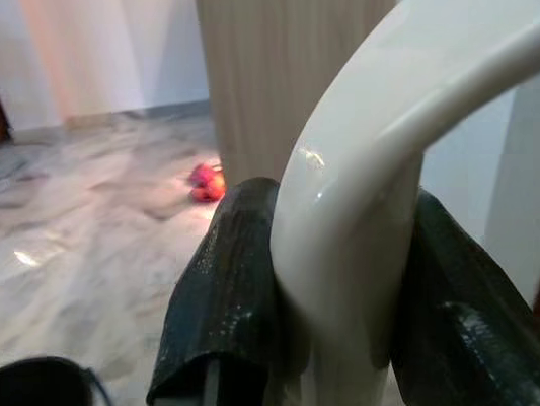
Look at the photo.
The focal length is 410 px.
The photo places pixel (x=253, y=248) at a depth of 61 mm.
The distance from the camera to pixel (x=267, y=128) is 985 mm.
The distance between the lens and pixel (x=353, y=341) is 64 mm.
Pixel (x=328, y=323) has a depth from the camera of 61 mm.
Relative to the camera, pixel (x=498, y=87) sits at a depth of 61 mm.
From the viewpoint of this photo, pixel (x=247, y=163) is 1029 mm away.
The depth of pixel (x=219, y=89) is 941 mm.
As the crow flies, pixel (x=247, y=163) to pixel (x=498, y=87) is 976 mm.
